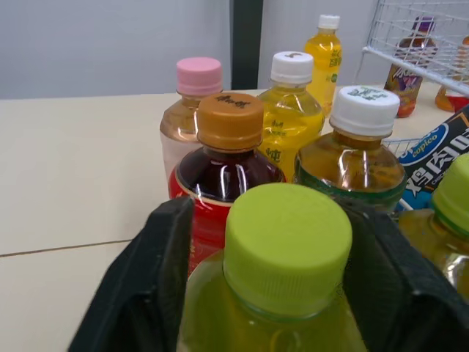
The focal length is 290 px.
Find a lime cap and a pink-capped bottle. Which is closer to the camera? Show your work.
Lime cap: pixel (289, 234), depth ≈ 7.2 cm
Pink-capped bottle: pixel (199, 73), depth ≈ 17.6 cm
Comparison: 7.2 < 17.6
Closer: lime cap
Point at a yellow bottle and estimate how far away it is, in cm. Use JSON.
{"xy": [325, 47], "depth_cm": 42.0}
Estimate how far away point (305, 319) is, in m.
0.075
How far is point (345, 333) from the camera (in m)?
0.081
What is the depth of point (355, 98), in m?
0.134
